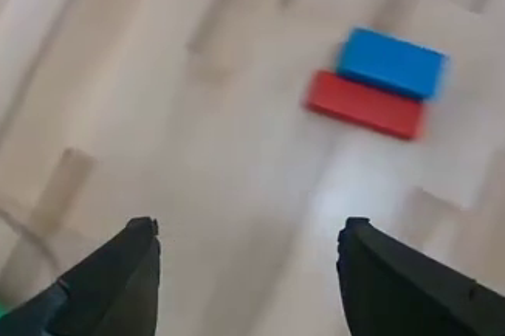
Would the blue block located at (383, 62) come within reach after the fingertips travel 4.9in straight toward it? Reply YES or NO.
NO.
Will moving the gripper forward by 7in undershoot the red block located at (343, 99) at the fingertips? Reply YES or NO.
YES.
Please indicate whether the robot's gripper is to the left or right of the red block located at (343, 99) in the image.
Left.
